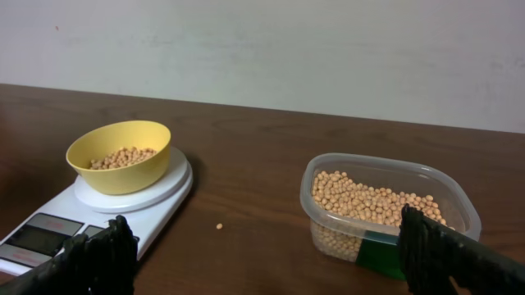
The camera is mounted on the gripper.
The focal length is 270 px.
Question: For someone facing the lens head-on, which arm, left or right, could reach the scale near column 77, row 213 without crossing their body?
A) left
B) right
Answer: B)

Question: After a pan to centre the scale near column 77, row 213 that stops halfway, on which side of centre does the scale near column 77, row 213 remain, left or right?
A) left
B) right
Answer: A)

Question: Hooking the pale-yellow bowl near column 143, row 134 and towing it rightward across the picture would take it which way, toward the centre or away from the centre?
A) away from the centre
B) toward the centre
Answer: B)

